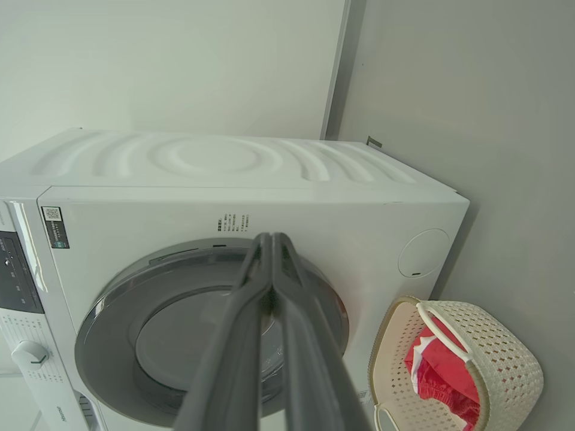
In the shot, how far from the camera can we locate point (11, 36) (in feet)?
2.01

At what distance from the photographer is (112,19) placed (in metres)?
0.66

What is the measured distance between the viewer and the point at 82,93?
2.342 feet

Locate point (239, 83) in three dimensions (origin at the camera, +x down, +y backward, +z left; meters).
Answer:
(-0.366, -0.804, 0.134)

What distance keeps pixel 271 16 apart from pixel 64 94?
1.884 feet

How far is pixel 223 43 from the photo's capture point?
75.4 cm

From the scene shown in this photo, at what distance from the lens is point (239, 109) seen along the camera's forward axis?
2.776 feet

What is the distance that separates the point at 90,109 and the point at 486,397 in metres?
0.97

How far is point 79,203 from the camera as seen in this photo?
0.30m

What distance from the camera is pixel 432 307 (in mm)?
412

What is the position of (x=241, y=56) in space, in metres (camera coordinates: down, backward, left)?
(-0.429, -0.780, 0.124)

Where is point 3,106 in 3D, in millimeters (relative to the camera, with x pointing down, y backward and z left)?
(-281, -666, 725)

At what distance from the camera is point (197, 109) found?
81.5cm

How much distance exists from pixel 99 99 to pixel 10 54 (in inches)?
8.44

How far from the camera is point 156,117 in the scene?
2.584ft
